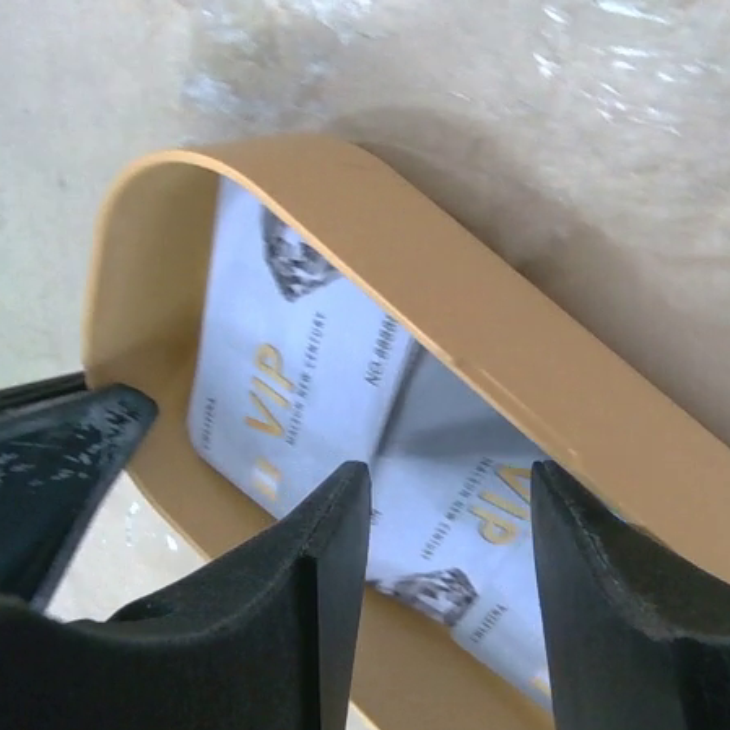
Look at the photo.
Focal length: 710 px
Prompt: Find: distance between gripper tips and the tan tray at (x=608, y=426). [cm]
Response: 4.1

